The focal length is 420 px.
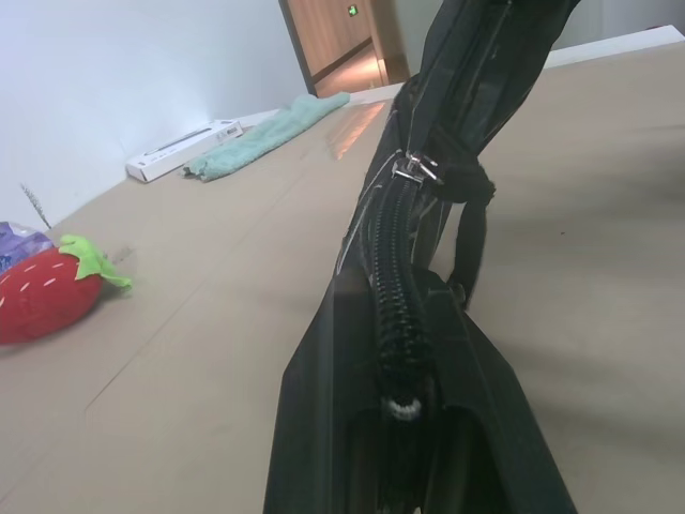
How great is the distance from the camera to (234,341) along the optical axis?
0.843ft

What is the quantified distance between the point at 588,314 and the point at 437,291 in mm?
152

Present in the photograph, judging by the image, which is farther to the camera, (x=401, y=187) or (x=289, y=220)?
(x=289, y=220)

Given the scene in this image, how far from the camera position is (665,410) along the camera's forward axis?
147 mm

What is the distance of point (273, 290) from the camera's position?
0.952 ft

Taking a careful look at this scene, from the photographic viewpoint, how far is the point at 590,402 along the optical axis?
158mm

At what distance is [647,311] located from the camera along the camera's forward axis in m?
0.18

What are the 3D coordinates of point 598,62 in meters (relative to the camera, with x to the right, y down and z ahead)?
(0.291, -0.222, 0.469)

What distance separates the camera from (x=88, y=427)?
233mm

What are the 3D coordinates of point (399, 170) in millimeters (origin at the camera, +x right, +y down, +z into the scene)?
(15, -22, 103)

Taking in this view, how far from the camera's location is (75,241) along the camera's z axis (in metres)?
0.35

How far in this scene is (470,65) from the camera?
10.8 centimetres

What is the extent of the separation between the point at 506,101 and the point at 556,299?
0.13m

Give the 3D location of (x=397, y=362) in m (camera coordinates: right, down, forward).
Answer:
(0.008, 0.015, 0.062)

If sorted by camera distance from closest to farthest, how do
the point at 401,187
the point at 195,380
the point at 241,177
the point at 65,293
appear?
1. the point at 401,187
2. the point at 195,380
3. the point at 65,293
4. the point at 241,177

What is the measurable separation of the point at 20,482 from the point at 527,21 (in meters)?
0.29

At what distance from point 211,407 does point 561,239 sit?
0.698 feet

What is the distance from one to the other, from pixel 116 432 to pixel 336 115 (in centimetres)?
52.4

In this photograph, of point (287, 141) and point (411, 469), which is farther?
point (287, 141)

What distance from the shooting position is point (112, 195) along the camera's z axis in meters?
0.64

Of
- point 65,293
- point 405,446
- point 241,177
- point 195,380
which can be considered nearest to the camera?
point 405,446

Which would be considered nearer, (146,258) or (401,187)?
(401,187)

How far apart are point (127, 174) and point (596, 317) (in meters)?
0.72
